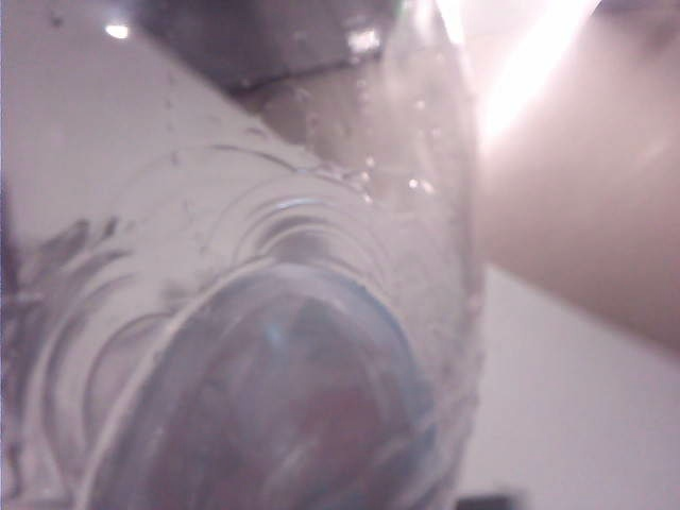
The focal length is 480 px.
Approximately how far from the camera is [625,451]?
0.275 meters

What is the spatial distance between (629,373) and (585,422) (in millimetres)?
63

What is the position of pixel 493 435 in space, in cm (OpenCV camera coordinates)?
(7.8, 9.6, 25.6)

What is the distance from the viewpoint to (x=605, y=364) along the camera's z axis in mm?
316

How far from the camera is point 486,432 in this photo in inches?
10.05

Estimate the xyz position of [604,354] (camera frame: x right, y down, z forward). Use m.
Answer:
(0.171, 0.067, 0.323)

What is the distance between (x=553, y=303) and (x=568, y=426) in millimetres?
93

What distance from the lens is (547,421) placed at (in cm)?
27.2

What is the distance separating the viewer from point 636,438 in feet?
0.931

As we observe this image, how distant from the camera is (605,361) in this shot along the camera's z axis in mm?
318

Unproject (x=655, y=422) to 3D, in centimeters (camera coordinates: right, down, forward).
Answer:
(18.9, 10.4, 29.7)

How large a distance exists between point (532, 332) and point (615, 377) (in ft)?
0.192

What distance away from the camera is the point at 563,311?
338mm

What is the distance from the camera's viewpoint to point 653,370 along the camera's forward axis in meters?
0.327

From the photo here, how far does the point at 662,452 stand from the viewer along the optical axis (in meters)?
0.282

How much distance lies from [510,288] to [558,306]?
0.121 feet
